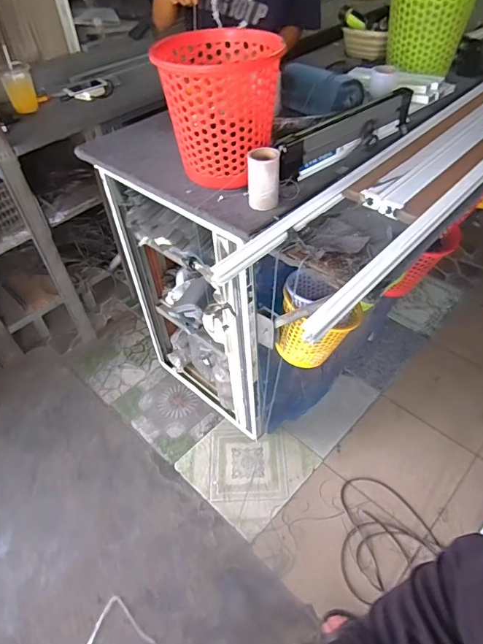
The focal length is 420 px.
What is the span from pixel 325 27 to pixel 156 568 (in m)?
1.86

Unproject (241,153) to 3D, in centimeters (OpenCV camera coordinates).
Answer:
(0.1, -33.5, 85.0)

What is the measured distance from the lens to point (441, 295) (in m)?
2.19

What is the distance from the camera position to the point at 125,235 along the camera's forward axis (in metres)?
1.31

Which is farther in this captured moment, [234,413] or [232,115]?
[234,413]

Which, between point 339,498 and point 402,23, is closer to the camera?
point 402,23

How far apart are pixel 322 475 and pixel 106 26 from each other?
1.97 meters

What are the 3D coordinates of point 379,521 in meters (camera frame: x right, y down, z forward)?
(0.472, 0.681, 1.424)

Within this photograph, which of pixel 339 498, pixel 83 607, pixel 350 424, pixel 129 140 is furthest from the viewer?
pixel 350 424

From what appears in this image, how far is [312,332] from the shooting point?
603 millimetres

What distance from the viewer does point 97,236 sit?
7.336 ft

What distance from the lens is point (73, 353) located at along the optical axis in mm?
1992

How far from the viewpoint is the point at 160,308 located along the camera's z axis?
152.7 cm

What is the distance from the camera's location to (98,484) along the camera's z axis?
61.12 inches

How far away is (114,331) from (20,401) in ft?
1.76

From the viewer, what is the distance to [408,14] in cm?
115.3

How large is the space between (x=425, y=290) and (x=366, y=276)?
1.66m

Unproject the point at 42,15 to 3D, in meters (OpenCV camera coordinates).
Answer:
(-0.737, -1.135, 1.598)

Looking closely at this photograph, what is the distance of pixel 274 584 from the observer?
50.82 inches

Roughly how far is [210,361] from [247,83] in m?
0.98

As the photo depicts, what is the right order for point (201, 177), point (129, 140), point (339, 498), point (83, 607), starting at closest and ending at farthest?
point (201, 177), point (129, 140), point (83, 607), point (339, 498)

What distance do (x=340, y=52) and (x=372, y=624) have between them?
5.761 ft

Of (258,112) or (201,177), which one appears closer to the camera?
(258,112)
